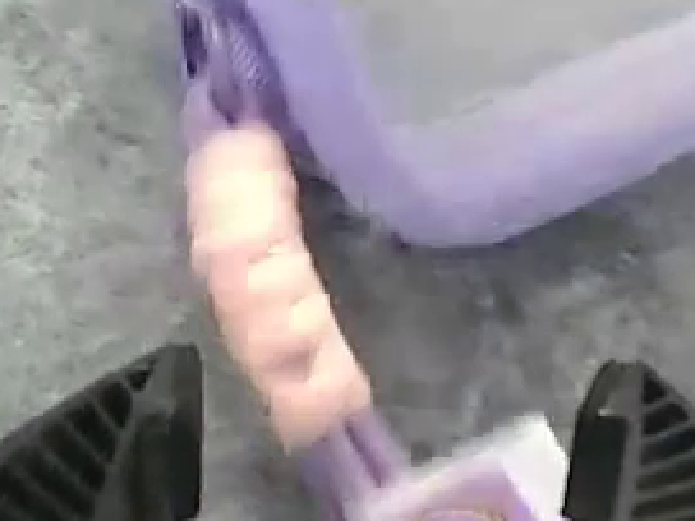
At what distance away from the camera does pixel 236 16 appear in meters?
0.167

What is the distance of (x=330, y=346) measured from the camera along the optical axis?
161mm

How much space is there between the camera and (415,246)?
0.556ft

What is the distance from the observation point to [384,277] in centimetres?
16.9

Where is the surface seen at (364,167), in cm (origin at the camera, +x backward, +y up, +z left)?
(-16.8, 1.4, -0.2)

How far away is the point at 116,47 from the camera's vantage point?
16.5cm

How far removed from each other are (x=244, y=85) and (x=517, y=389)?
0.059 meters

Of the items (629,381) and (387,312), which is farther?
(387,312)

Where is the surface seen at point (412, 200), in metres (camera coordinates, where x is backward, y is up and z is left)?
(-0.169, 0.009, -0.010)

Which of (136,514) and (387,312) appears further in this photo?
(387,312)

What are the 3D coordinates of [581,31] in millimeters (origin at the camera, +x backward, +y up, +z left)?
(-174, 35, -35)

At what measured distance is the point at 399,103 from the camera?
170 millimetres

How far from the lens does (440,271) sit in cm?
17.0

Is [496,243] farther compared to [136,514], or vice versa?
[496,243]

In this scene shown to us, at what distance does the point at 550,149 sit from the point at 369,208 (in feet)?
0.094

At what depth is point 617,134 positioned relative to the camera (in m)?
0.174

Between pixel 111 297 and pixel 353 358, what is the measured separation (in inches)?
1.40

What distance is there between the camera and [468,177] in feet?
0.560

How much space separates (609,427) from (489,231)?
2.36 inches

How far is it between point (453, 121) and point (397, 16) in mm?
18

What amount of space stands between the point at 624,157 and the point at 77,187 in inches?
3.18
